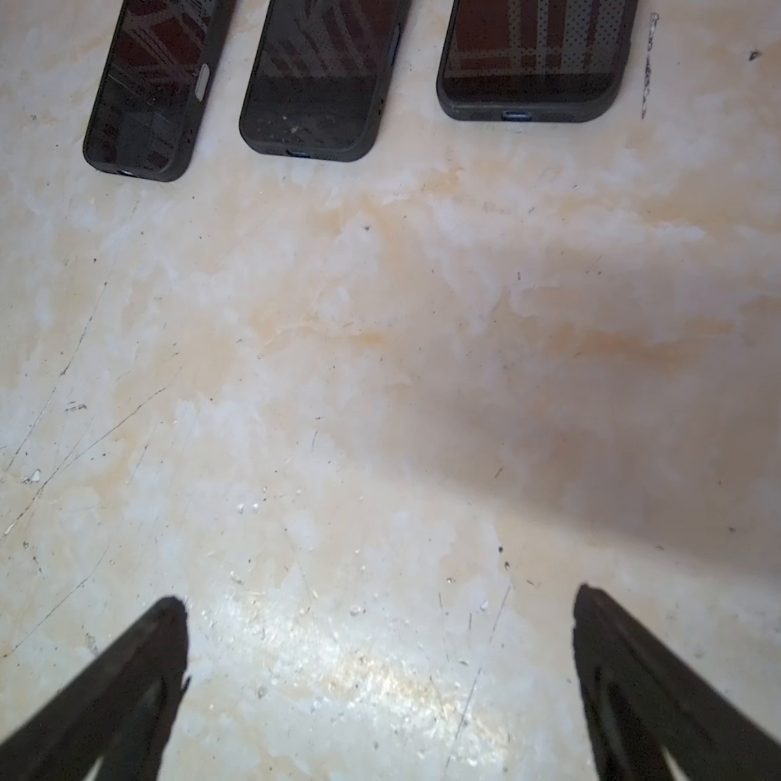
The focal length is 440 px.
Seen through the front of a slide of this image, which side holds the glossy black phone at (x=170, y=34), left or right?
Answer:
left
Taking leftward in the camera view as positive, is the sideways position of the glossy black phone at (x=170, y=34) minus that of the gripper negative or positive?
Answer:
positive
